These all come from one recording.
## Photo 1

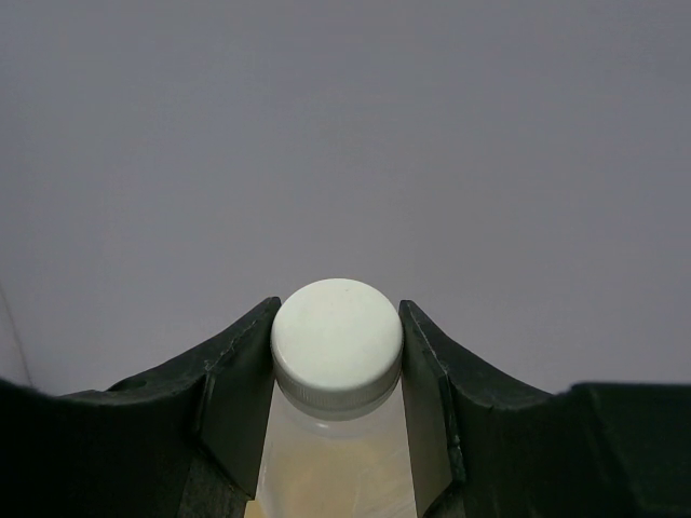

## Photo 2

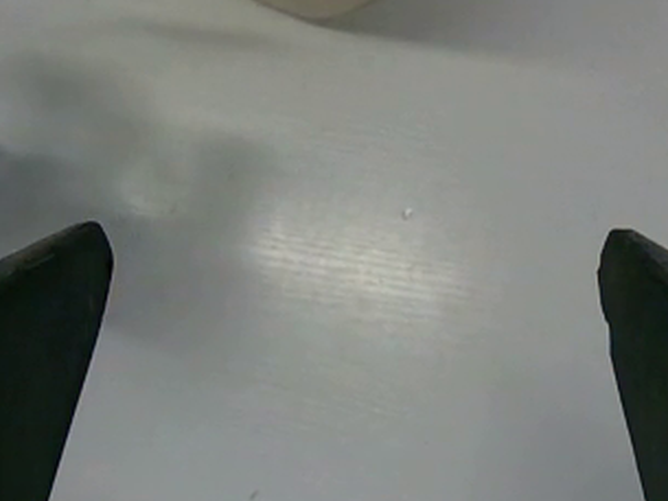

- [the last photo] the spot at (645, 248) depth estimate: 129 millimetres
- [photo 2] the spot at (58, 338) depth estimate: 134 millimetres
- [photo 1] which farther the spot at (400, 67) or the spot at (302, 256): the spot at (302, 256)
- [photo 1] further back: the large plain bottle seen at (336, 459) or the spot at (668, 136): the large plain bottle seen at (336, 459)
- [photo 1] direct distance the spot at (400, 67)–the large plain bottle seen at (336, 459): 374 millimetres
